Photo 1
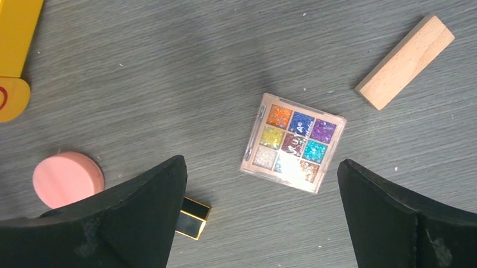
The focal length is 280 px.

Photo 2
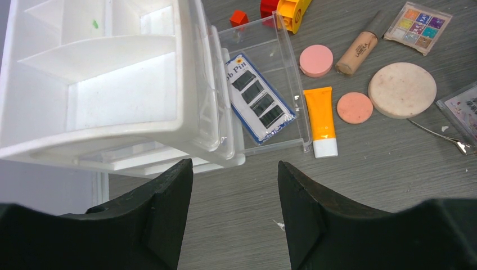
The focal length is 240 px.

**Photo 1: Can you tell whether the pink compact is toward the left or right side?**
Left

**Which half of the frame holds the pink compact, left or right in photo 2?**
Right

